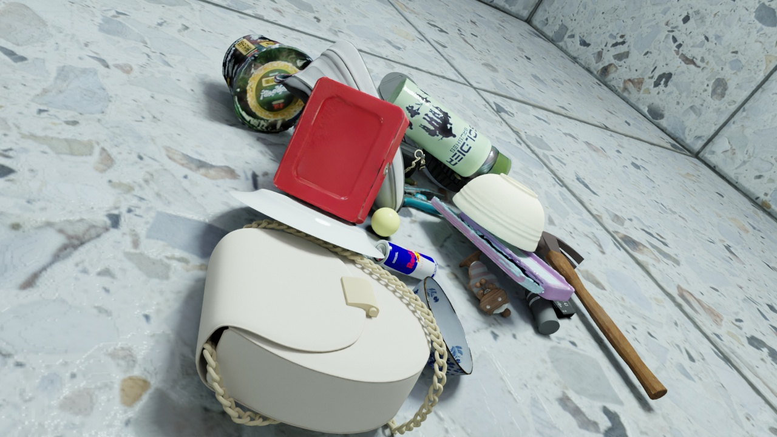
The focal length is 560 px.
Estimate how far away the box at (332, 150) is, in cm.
71.2
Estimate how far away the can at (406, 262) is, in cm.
71.2
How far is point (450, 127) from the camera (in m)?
0.88
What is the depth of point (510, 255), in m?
0.80
